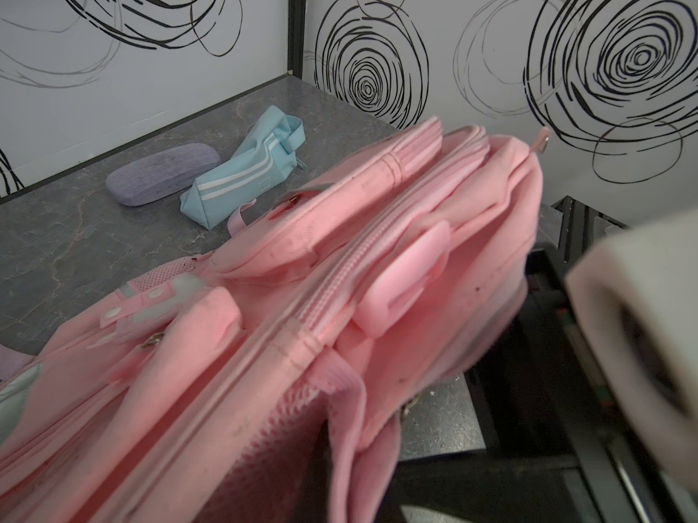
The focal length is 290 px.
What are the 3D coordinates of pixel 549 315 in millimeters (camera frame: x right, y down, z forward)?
(69, 18, 101)

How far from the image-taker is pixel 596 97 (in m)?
0.530

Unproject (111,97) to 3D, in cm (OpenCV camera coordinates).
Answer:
(-38.7, -25.1, 47.7)

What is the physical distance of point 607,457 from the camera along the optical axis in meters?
0.080

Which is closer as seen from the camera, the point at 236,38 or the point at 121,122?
the point at 121,122

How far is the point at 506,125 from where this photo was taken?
625 mm

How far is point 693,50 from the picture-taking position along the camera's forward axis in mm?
448

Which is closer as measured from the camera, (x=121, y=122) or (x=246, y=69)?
(x=121, y=122)

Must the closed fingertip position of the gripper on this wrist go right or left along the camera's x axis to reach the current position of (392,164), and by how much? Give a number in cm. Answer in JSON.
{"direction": "right", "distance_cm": 1.8}

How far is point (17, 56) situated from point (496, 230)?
599 mm

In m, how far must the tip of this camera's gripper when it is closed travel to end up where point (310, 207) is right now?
0.073

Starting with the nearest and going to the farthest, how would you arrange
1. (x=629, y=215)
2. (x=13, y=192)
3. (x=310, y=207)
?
(x=310, y=207)
(x=13, y=192)
(x=629, y=215)

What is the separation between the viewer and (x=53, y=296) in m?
0.329

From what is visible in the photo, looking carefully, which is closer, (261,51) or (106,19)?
(106,19)

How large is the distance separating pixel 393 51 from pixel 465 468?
0.761 m

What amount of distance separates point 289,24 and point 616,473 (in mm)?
899

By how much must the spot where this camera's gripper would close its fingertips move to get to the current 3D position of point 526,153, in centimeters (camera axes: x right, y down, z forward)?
(6.8, -9.0, 1.7)

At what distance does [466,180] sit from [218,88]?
2.295ft

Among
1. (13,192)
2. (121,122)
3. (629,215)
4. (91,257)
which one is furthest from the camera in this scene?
(629,215)

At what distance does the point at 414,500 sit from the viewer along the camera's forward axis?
90mm

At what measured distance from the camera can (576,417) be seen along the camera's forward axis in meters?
0.084

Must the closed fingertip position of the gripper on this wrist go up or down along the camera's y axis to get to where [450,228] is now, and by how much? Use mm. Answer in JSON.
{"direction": "up", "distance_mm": 62}

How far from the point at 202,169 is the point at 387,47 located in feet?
1.613

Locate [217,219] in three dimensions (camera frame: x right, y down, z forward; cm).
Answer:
(-18.8, -5.5, 41.5)

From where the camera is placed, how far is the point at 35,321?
311 mm

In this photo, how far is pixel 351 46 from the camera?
2.301 ft

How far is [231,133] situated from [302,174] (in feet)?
0.561
